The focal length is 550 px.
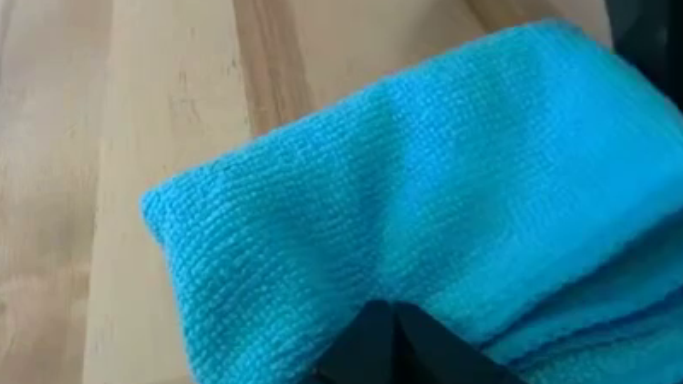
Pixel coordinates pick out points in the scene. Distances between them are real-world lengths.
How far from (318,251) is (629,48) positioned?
0.080m

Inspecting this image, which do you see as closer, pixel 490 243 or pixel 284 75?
pixel 490 243

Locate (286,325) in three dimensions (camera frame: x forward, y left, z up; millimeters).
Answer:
(98, 10, -24)

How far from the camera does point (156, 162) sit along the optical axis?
0.143m

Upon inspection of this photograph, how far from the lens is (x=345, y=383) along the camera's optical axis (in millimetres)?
70

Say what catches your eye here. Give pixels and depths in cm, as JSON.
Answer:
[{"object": "thick soft lip", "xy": [507, 190], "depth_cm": 11.1}]

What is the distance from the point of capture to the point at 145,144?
14.7cm

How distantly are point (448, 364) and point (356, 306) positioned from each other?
2.9cm

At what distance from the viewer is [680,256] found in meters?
0.100

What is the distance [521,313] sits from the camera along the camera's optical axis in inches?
3.79

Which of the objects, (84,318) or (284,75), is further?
(284,75)

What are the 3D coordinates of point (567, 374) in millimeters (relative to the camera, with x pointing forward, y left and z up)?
(95, -40, -32)

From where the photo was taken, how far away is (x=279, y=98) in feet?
0.496

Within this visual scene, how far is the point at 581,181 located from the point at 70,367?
110 mm

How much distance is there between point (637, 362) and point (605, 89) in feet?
0.176

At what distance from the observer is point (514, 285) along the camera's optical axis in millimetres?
98

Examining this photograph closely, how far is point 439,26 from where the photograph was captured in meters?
0.161

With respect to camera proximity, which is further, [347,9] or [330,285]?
[347,9]
